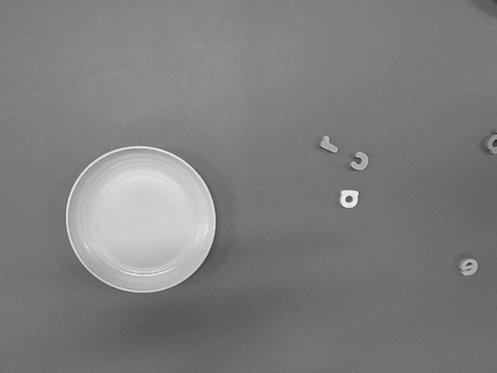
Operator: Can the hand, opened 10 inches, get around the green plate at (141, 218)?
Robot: Yes
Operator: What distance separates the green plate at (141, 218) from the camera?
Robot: Around 23.5 inches.
